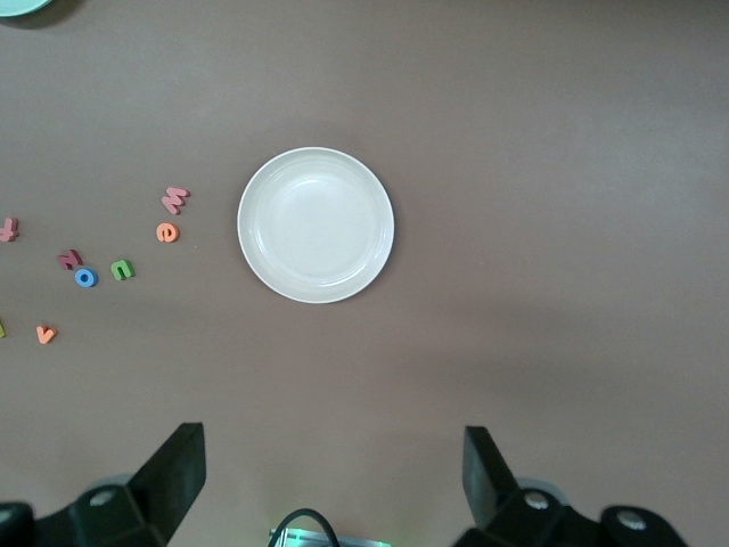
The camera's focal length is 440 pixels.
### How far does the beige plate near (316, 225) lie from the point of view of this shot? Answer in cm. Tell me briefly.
Looks like 58.0 cm.

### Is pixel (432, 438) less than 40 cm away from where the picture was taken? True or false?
false

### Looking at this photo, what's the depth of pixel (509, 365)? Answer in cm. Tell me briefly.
The depth is 62.6 cm.

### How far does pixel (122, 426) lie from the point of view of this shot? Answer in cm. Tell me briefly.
Somewhere near 65.2 cm.

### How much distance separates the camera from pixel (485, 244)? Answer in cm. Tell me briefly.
59.0 cm.

